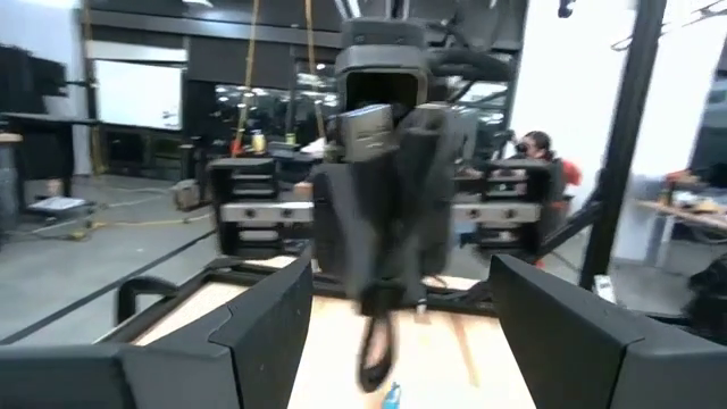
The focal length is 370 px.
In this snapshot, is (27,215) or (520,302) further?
(27,215)

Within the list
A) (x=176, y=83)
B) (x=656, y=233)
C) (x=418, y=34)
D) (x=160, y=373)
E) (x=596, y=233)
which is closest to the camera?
(x=160, y=373)

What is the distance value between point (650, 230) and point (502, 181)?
470.3cm

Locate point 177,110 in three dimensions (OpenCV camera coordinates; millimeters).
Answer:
(-2464, -1267, 4756)

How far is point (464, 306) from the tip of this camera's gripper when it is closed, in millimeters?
664

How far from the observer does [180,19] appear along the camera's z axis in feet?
15.25

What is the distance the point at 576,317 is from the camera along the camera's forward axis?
0.07 metres

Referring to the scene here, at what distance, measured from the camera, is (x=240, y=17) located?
4.62 metres

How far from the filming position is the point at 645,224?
3863mm

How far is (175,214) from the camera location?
446.6 cm

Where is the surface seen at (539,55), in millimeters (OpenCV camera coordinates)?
(2123, -1891, 4509)

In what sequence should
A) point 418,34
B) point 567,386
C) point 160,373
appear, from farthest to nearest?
point 418,34, point 567,386, point 160,373

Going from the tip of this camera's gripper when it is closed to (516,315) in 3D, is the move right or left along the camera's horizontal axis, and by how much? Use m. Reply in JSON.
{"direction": "right", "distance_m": 0.027}

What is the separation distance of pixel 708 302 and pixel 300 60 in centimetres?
474.7

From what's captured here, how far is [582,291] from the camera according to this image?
80mm

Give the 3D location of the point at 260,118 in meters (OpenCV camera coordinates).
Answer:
(-1.380, -1.160, 4.763)

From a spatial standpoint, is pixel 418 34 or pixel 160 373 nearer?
pixel 160 373

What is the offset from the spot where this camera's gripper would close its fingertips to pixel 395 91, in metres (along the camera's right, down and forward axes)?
(0.005, -0.082, 0.089)

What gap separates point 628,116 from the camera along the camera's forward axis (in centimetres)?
64.8

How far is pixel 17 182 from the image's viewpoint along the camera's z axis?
3202mm

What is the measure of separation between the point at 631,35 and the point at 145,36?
18.324 feet

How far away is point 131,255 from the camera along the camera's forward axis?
311.9 cm

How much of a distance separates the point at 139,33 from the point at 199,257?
3.39 meters

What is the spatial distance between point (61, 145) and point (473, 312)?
14.555ft

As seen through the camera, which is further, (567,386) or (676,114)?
(676,114)

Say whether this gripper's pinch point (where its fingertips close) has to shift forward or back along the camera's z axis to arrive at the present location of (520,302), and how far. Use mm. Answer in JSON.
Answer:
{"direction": "back", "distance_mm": 21}

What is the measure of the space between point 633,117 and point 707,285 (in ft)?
1.18
